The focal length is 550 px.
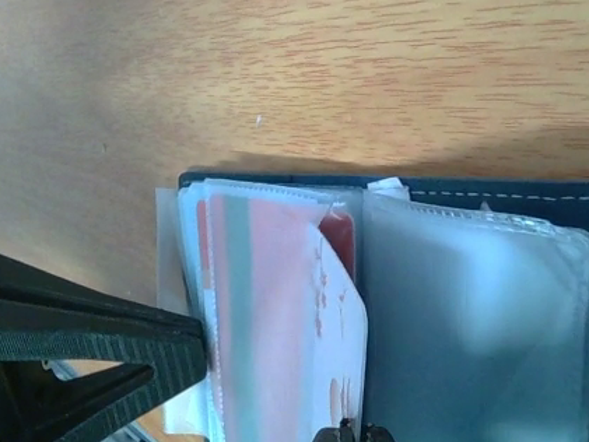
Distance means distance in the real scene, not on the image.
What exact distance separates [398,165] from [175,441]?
16.7 cm

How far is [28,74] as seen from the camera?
289 millimetres

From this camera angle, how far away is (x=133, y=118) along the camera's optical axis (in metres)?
0.215

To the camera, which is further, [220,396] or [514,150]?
[220,396]

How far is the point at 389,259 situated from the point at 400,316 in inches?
0.47

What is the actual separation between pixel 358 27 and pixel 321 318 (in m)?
0.068

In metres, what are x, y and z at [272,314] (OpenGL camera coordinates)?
(-0.006, -0.025, -0.146)

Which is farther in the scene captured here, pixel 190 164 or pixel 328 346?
pixel 190 164

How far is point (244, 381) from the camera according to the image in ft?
0.527

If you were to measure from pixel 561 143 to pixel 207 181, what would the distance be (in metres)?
0.101

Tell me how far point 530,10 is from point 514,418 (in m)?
0.073

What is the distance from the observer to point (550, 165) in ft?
0.321

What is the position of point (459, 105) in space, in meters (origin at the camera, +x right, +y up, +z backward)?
(0.034, 0.023, -0.111)

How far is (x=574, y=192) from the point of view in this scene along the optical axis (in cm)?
9.2

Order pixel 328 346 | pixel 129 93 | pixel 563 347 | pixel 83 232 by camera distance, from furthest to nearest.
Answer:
pixel 83 232
pixel 129 93
pixel 328 346
pixel 563 347

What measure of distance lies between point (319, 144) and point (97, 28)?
0.424 ft

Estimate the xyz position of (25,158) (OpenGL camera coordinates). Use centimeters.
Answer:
(-14.3, 3.3, -31.2)

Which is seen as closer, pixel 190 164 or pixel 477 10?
pixel 477 10

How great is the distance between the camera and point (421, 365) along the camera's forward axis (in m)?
0.106

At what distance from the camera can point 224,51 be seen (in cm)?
16.7

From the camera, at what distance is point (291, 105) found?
0.148m

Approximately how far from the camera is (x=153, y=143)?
20.7 cm

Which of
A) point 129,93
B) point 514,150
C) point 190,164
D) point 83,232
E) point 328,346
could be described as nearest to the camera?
point 514,150
